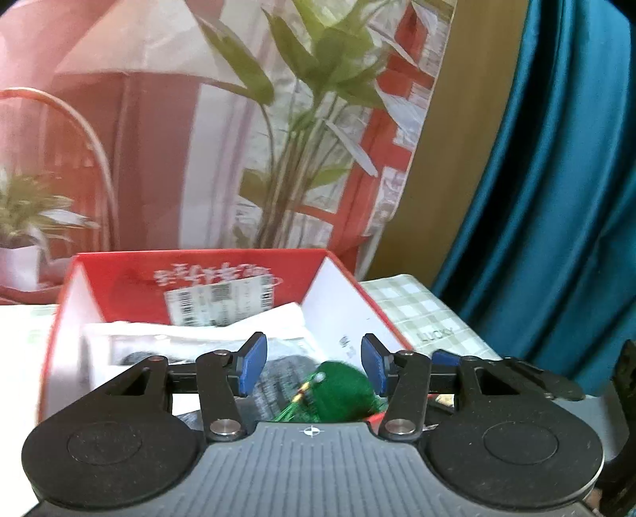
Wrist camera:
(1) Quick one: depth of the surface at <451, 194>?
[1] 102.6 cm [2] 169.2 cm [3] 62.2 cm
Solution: 3
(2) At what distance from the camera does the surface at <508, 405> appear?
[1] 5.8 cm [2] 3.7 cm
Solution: 1
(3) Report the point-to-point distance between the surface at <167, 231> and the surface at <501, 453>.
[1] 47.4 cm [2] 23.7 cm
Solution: 1
